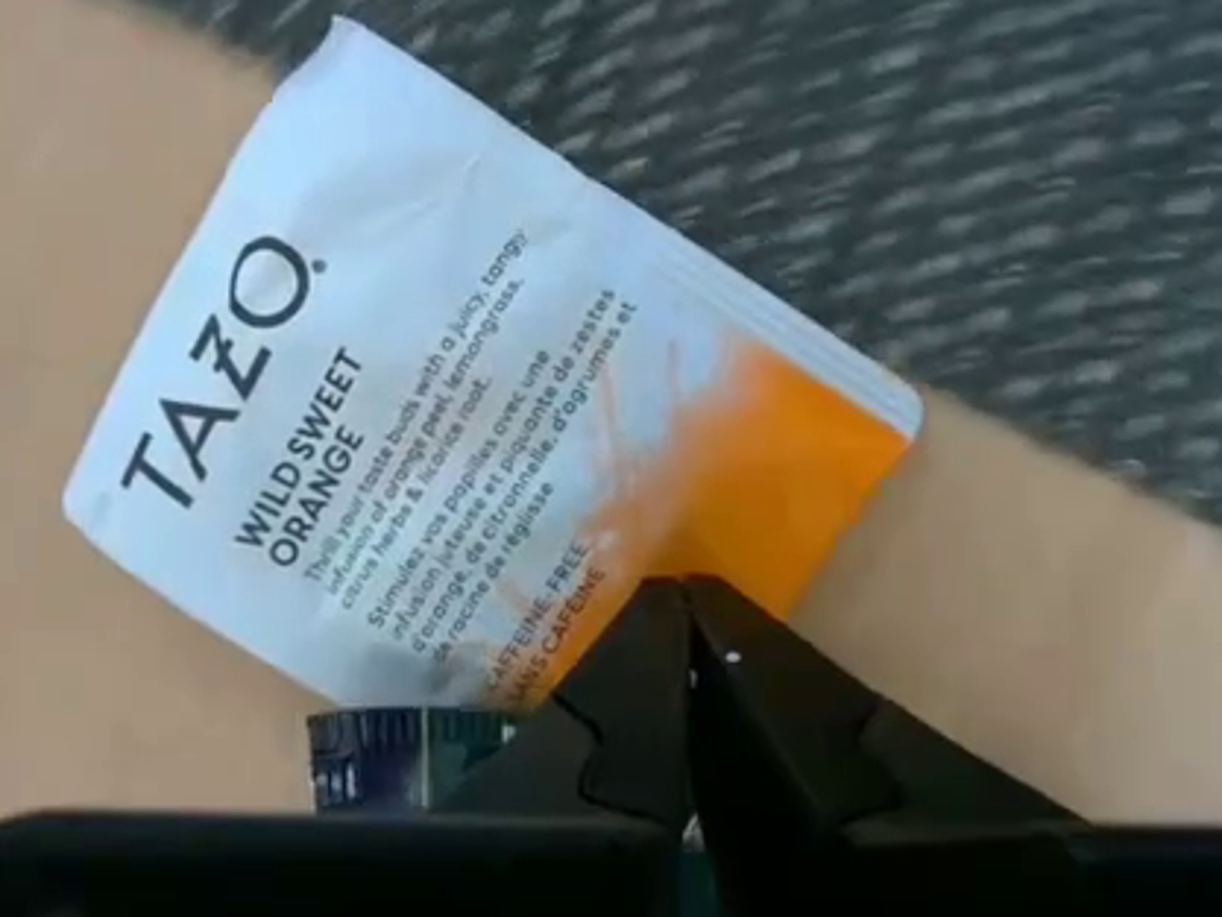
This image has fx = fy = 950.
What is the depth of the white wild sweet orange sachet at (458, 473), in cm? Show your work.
Physical size ~ 6.9 cm
Edges: (316, 690), (635, 206)
Apparent size = sqrt((635 - 316)**2 + (690 - 206)**2) = 580 px
Depth = focal length * physical size / apparent size = 950 * 6.9 / 580 = 11.3 cm
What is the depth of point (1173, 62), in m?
0.104
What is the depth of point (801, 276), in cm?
10.9
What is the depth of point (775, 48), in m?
0.106
